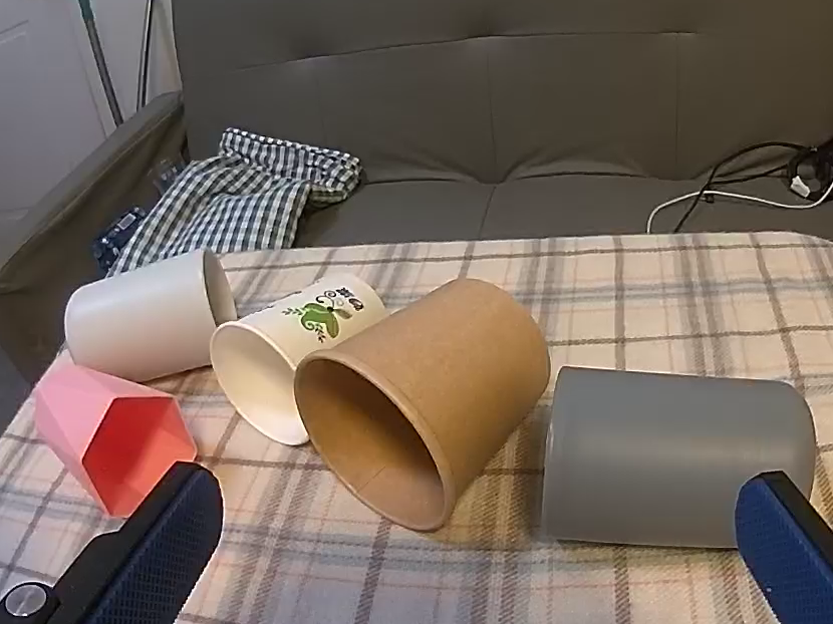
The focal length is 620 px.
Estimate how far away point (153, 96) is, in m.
1.13
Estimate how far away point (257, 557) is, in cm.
25.1
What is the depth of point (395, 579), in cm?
24.0
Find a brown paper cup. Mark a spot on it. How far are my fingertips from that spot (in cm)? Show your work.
Where the fingertips would meet: pixel (486, 462), depth ≈ 12.9 cm
Brown paper cup: pixel (406, 407), depth ≈ 21.7 cm
Ahead = object depth - fingertip depth = 21.7 - 12.9 = 8.8 cm
Right of the fingertips ≈ -2.8 cm
Down from the fingertips ≈ 0.5 cm
Total distance = √(ahead² + right² + down²) = √(8.8² + (-2.8)² + 0.5²) = 9.2 cm
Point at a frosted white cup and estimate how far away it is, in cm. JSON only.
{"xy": [139, 326], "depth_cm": 32.1}
